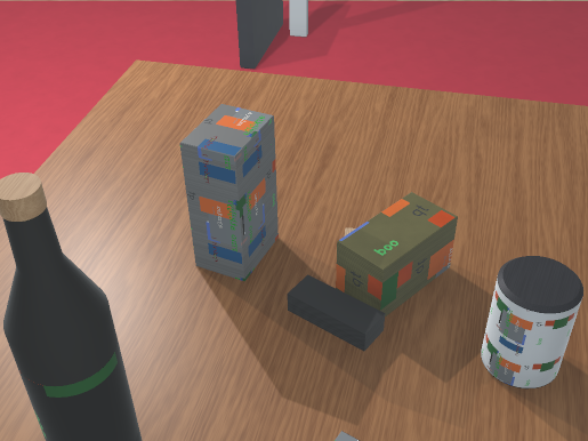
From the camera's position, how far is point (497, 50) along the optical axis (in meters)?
2.827

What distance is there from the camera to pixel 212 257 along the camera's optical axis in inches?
32.87

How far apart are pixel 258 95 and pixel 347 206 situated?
1.022ft

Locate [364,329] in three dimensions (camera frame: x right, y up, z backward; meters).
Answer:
(0.070, -0.108, -0.742)

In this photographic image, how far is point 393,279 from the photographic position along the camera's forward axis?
0.763 m

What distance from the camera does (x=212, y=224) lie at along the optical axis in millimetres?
803

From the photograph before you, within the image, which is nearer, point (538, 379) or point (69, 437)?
point (69, 437)

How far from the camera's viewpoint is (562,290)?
2.169 feet

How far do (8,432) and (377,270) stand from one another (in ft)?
1.257

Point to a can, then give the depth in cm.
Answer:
(530, 321), 65.6 cm

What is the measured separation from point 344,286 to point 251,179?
15.1 cm

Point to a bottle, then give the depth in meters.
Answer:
(66, 351), 0.514 meters

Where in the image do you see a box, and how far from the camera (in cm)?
(395,253), 75.8 cm

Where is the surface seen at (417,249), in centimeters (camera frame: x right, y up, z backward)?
(12.7, -3.0, -77.1)

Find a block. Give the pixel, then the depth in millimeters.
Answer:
(336, 312), 762 millimeters

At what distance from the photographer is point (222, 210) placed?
78.4 cm

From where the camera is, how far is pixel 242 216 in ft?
2.571

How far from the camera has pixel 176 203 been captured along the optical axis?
95.1 centimetres

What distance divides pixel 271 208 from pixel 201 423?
0.876 feet

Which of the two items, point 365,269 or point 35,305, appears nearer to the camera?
point 35,305
